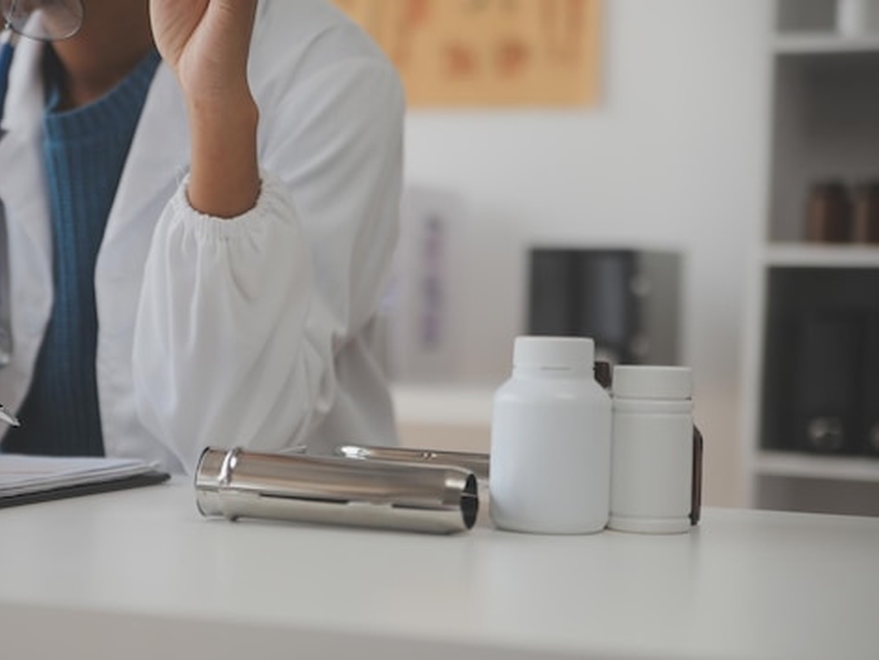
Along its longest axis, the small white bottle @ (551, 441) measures 0.1m.
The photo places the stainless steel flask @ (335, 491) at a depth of 1.3m.
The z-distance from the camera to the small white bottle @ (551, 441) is 1.3m.
